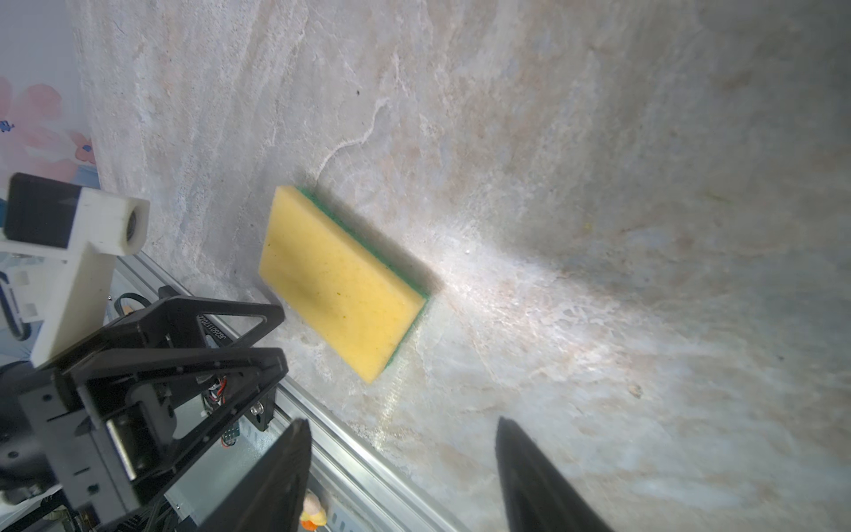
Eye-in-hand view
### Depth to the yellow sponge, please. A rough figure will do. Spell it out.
Eighteen centimetres.

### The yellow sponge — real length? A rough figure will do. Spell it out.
Eleven centimetres.

